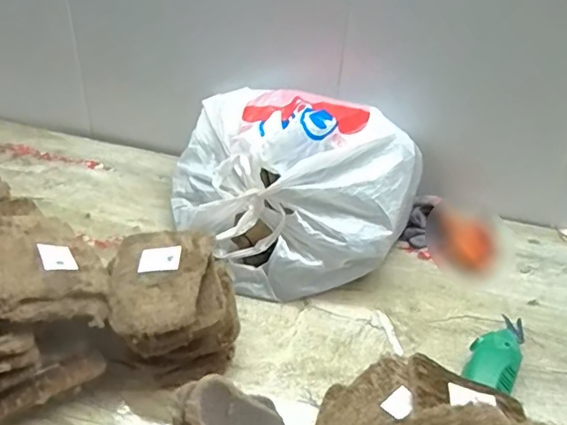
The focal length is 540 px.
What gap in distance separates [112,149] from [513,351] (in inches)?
25.65

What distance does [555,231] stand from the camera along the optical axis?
0.772 metres

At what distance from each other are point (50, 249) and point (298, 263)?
25.6 cm

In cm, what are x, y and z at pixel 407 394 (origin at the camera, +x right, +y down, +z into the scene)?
(10.3, 15.2, 44.8)

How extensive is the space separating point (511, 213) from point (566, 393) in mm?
292

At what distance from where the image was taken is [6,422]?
47.6 centimetres

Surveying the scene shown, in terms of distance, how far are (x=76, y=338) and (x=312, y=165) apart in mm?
303

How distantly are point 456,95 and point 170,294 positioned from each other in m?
0.465

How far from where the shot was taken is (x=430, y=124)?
29.21 inches

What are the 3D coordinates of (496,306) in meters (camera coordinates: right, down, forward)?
(0.255, 0.112, 0.642)

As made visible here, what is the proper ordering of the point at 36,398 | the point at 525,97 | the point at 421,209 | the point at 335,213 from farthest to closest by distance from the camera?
1. the point at 421,209
2. the point at 525,97
3. the point at 335,213
4. the point at 36,398

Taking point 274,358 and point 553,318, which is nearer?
point 274,358

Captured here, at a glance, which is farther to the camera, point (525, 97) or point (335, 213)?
point (525, 97)

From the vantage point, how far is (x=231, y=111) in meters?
0.736

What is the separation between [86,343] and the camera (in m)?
0.502

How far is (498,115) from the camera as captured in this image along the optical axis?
2.348ft

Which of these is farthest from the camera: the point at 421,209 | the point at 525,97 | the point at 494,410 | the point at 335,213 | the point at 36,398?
the point at 421,209

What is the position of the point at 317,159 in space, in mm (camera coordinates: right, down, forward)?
(39, -61, 611)

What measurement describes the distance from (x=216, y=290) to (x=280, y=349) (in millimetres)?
105

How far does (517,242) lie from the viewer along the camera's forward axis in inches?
28.89

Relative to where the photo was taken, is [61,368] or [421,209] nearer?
[61,368]

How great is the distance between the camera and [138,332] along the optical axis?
0.483 metres

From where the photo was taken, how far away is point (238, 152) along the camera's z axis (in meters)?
0.608
